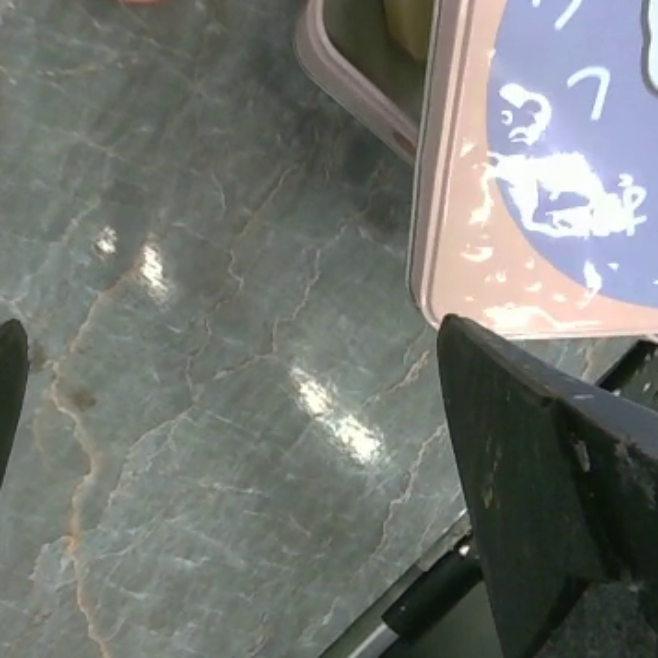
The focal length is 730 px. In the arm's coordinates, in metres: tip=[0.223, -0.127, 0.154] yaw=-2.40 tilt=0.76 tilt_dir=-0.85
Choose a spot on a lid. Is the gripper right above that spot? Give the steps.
Lid: at (620, 164)
Where the gripper would land: (230, 248)
Offset right in the picture ~ 0.110 m
Offset up in the picture ~ 0.035 m
Picture right, in the arm's axes = (cos(yaw), sin(yaw)) = (cos(-2.40), sin(-2.40)) = (-0.737, -0.675)
Picture up, in the arm's axes = (-sin(yaw), cos(yaw)) = (0.675, -0.737)
Move = offset right * picture right + offset up * picture up = 0.110 * (-0.737, -0.675) + 0.035 * (0.675, -0.737) = (-0.057, -0.100) m
Goal = tip + move = (0.223, -0.127) + (-0.057, -0.100) = (0.166, -0.227) m
Distance to move = sqrt((-0.057)**2 + (-0.100)**2) = 0.115 m
Lined up (within 0.02 m)? 0.115 >= 0.02, so no
